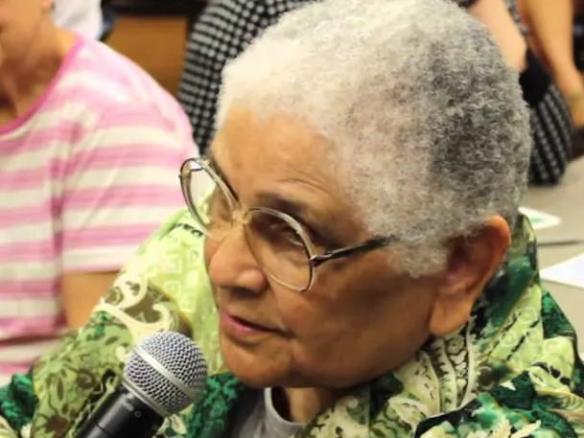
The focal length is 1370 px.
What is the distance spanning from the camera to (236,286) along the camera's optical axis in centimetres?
122

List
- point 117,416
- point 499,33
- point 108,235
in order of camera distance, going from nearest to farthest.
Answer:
point 117,416, point 108,235, point 499,33

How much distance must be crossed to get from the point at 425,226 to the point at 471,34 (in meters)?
0.17

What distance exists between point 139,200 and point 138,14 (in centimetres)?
357

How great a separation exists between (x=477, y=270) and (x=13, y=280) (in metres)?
0.94

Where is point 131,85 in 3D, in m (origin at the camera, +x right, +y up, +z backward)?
(-0.24, 0.20, -2.00)

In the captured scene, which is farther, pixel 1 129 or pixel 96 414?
pixel 1 129

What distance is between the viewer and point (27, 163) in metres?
1.97

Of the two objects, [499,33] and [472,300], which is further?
[499,33]

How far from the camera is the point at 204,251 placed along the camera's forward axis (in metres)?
1.30

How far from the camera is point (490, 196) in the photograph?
1.20 meters

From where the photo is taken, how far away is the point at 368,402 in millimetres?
1269

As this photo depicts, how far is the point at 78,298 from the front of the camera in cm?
192

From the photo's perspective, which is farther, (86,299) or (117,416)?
(86,299)

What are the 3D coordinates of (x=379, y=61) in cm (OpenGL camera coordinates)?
(7, 13, -115)

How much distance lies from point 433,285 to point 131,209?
0.78 metres

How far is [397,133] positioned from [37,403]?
25.2 inches

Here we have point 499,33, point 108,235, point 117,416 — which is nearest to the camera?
point 117,416

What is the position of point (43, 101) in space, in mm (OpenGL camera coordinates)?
(-362, 172, -1977)

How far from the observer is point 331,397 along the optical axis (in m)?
1.32

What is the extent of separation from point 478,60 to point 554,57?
353cm

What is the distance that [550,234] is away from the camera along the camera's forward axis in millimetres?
2354

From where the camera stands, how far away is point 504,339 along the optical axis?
4.15 feet
